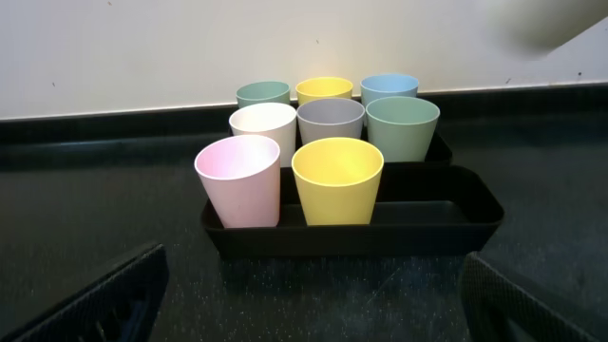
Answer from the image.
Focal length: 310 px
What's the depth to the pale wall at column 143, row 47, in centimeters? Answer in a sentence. The depth of the pale wall at column 143, row 47 is 44.1 cm.
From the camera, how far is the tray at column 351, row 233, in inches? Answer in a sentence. The tray at column 351, row 233 has a depth from the camera of 10.2 in.
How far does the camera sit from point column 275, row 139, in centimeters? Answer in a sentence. Relative to the camera, point column 275, row 139 sits at a depth of 33.3 cm.
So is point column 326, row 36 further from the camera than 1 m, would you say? Nope
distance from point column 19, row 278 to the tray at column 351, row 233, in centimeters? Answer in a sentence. The vector from point column 19, row 278 to the tray at column 351, row 233 has a length of 31.3 cm.
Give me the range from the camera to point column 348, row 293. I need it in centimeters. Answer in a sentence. From where the picture was taken, point column 348, row 293 is about 25.3 cm away.
